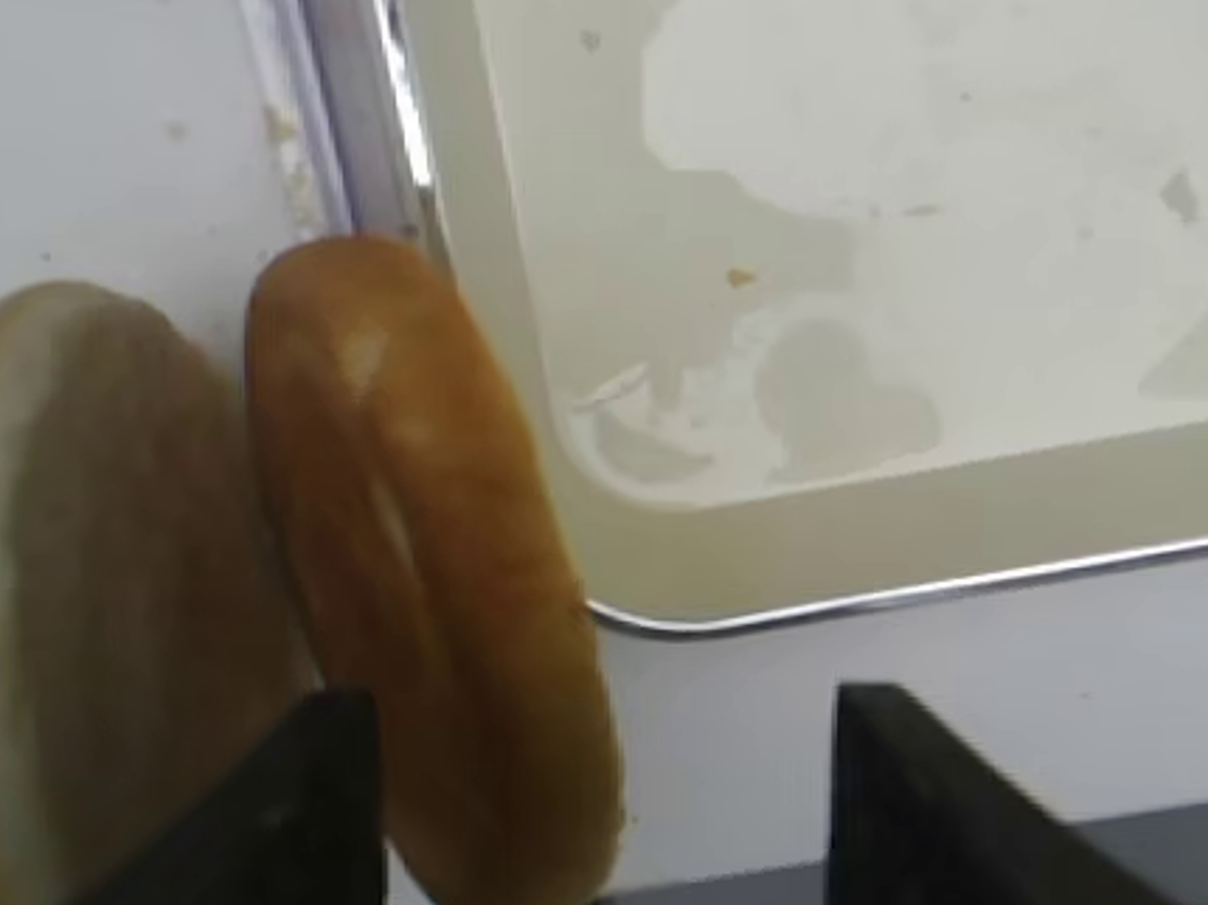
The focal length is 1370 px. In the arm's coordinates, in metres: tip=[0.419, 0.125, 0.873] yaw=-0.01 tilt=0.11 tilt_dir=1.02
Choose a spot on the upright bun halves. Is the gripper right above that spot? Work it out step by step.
Upright bun halves: at (434, 577)
Where the gripper would land: (599, 707)
Error right in the picture ~ -0.016 m
Error up in the picture ~ 0.012 m
Picture right, in the arm's axes = (cos(yaw), sin(yaw)) = (cos(-0.01), sin(-0.01)) = (1.000, -0.010)
Picture up, in the arm's axes = (-sin(yaw), cos(yaw)) = (0.010, 1.000)
Move = error right * picture right + error up * picture up = -0.016 * (1.000, -0.010) + 0.012 * (0.010, 1.000) = (-0.016, 0.012) m
Target = tip + move = (0.419, 0.125) + (-0.016, 0.012) = (0.403, 0.137) m
Distance to move = sqrt((-0.016)**2 + 0.012**2) = 0.02000 m
Lined up (within 0.02 m)? 0.02000 >= 0.02, so no
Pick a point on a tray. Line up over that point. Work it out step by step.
Tray: at (934, 549)
Where the gripper would land: (599, 707)
Error right in the picture ~ 0.053 m
Error up in the picture ~ -0.007 m (measured in the arm's xy plane; from this camera angle, the point appears above the landing spot)
Picture right, in the arm's axes = (cos(yaw), sin(yaw)) = (cos(-0.01), sin(-0.01)) = (1.000, -0.010)
Picture up, in the arm's axes = (-sin(yaw), cos(yaw)) = (0.010, 1.000)
Move = error right * picture right + error up * picture up = 0.053 * (1.000, -0.010) + (-0.007) * (0.010, 1.000) = (0.053, -0.008) m
Target = tip + move = (0.419, 0.125) + (0.053, -0.008) = (0.472, 0.117) m
Distance to move = sqrt(0.053**2 + (-0.008)**2) = 0.054 m
Lined up already (within 0.02 m)? 0.054 >= 0.02, so no
